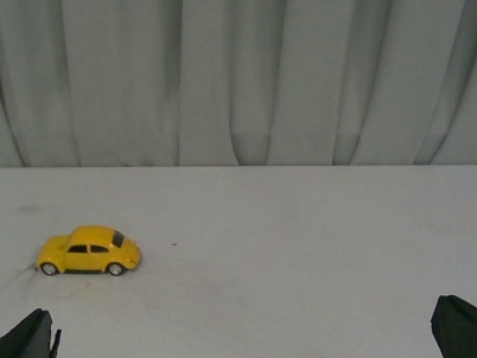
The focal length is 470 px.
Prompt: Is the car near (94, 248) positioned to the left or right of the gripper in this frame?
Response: Left.

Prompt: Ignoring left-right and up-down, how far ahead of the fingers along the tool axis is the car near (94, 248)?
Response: Roughly 32.2 cm.

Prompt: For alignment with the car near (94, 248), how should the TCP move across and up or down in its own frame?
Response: Left by 10.3 cm, down by 21.1 cm.

